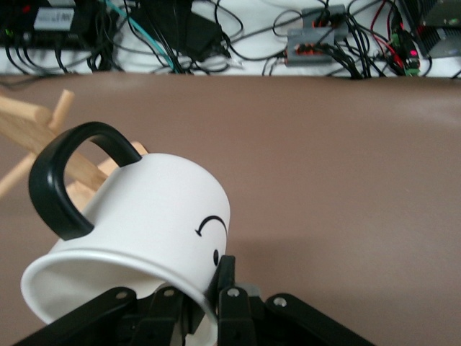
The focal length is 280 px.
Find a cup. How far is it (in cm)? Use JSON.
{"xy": [153, 227], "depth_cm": 12.7}
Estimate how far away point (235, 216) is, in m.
0.47
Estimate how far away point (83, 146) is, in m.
0.51
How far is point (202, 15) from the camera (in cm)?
62.1
